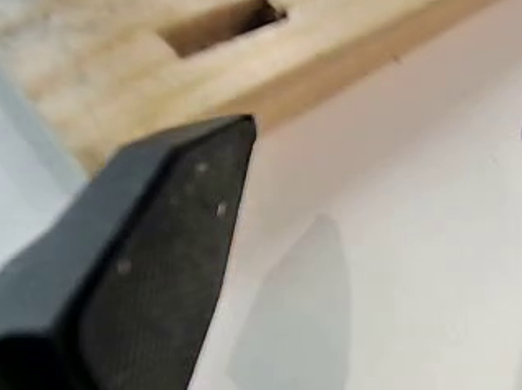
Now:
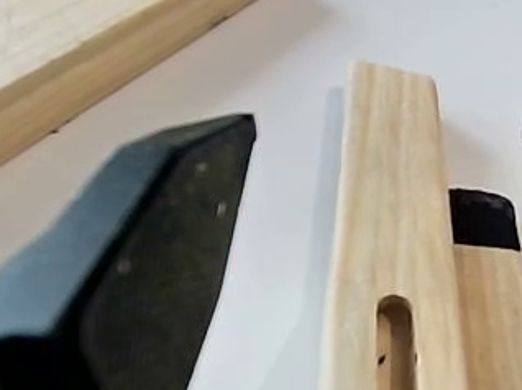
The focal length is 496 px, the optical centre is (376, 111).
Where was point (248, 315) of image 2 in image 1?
[502, 280]
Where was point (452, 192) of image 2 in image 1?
out of view
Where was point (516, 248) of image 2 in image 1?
out of view
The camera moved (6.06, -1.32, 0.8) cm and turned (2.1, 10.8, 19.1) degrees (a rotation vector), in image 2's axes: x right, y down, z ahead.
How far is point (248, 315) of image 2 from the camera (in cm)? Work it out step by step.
Same point in image 1: (502, 280)
Lens distortion: small
Without the rotation = (502, 280) rotated by (-2.1, -10.8, -19.1) degrees = (458, 259)
Disparity in x = 458 − 248 = 210 px
Pixels from centre = 458 − 376 = 82 px
Depth = (focal length × move right − pixels from centre × move ahead) ÷ disparity = (496 × 6.06 − 82 × 0.8) ÷ 210 = (3005.76 − 65.6) ÷ 210 = 2940.16 ÷ 210 = 14.0 cm
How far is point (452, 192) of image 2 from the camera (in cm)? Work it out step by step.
Same point in image 1: out of view, so can't triangulate
Depth ≈ 16.7 cm
